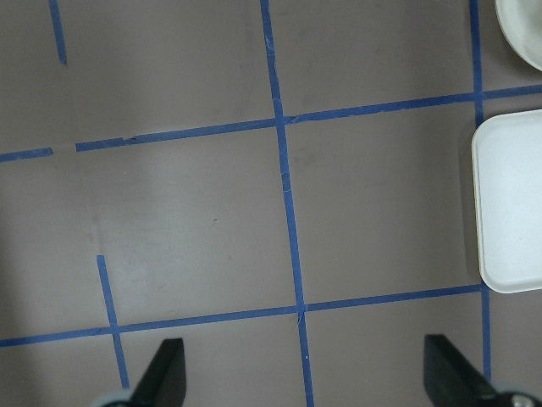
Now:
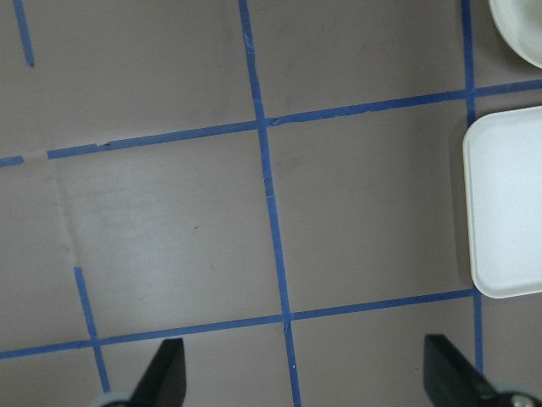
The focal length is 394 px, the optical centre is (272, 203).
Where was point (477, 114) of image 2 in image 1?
[485, 116]
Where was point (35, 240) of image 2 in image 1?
[62, 229]
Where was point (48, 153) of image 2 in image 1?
[77, 145]
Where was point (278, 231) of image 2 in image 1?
[293, 224]
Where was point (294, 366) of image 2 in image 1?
[307, 357]
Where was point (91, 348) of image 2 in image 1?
[110, 335]
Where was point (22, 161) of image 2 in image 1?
[51, 153]
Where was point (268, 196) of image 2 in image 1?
[285, 190]
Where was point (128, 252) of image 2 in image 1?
[149, 242]
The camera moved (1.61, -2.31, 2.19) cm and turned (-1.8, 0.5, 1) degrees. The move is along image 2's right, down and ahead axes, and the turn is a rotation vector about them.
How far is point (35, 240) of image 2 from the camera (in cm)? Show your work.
Same point in image 1: (62, 229)
Lens distortion: small
With the camera's turn undone = (62, 229) rotated by (1.8, -0.5, -1) degrees = (58, 220)
Parallax in x = 58 - 35 = 23 px
Pixels from centre = 58 - 272 = -214 px
Depth = (focal length * move right - pixels from centre * move ahead) / parallax = (394 * 1.61 - (-214) * 2.19) / 23 = (634.34 - (-468.66)) / 23 = 1103 / 23 = 48.0 cm
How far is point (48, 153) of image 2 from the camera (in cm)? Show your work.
Same point in image 1: (77, 145)
Lens distortion: small
With the camera's turn undone = (77, 145) rotated by (1.8, -0.5, -1) degrees = (71, 135)
Parallax in x = 71 - 48 = 23 px
Pixels from centre = 71 - 272 = -201 px
Depth = (focal length * move right - pixels from centre * move ahead) / parallax = (394 * 1.61 - (-201) * 2.19) / 23 = (634.34 - (-440.19)) / 23 = 1074.53 / 23 = 46.7 cm
